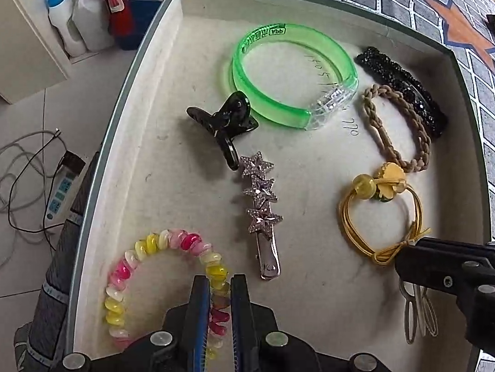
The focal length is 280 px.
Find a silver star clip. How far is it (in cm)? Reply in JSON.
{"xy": [259, 189], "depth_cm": 13.7}
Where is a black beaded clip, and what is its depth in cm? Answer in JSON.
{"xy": [231, 121], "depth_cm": 13.7}
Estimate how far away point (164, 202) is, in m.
0.144
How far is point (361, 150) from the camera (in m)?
0.149
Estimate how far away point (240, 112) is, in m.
0.133
